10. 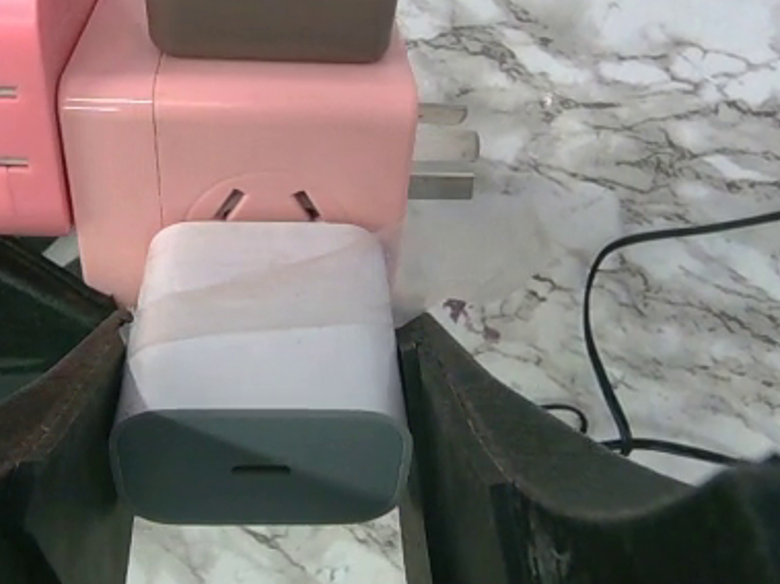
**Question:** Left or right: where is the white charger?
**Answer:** left

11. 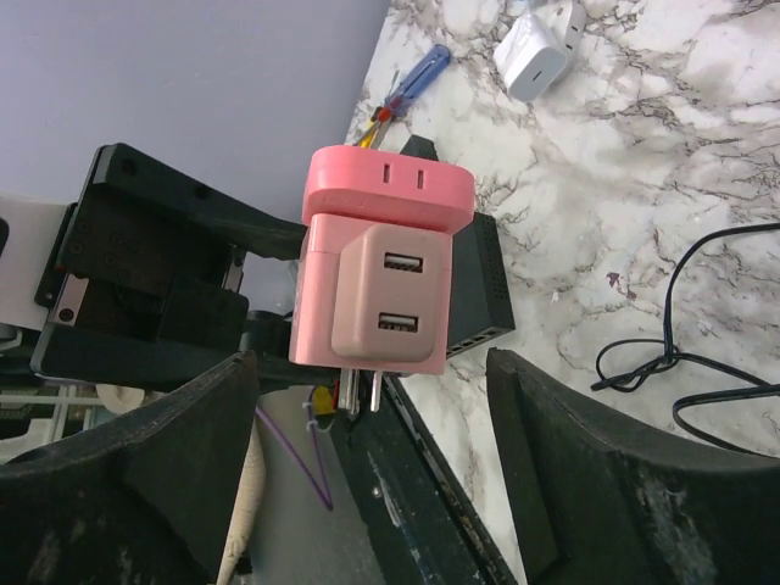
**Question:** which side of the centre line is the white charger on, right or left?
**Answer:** right

